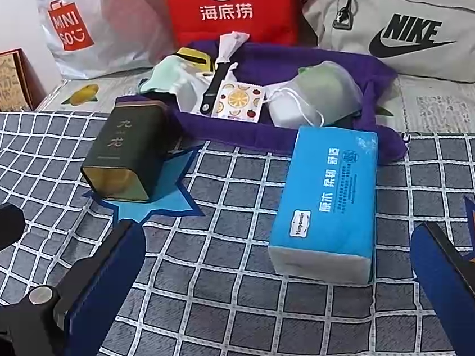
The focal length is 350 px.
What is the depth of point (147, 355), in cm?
24.9
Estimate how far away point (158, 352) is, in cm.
25.4
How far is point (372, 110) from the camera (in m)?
0.439
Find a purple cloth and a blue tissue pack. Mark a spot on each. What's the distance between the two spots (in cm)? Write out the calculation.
Purple cloth: pixel (263, 63), depth: about 58.6 cm
Blue tissue pack: pixel (322, 231), depth: about 28.0 cm
Difference across the image: about 20.6 cm
Depth difference = 58.6 - 28.0 = 30.6 cm
Distance = sqrt(difference across the image^2 + depth difference^2) = sqrt(20.6^2 + 30.6^2) = 36.9 cm
